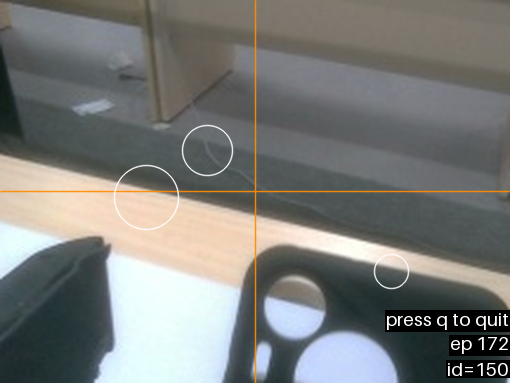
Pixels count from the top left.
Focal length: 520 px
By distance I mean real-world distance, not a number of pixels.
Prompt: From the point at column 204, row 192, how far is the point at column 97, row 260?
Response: 4.8 feet

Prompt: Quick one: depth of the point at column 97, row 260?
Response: 0.3 feet

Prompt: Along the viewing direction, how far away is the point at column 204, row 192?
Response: 5.1 feet

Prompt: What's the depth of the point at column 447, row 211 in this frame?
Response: 5.0 feet

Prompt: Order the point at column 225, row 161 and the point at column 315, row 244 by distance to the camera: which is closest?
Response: the point at column 315, row 244

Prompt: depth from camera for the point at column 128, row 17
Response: 5.5 feet

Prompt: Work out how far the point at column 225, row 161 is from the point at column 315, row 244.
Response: 4.4 feet

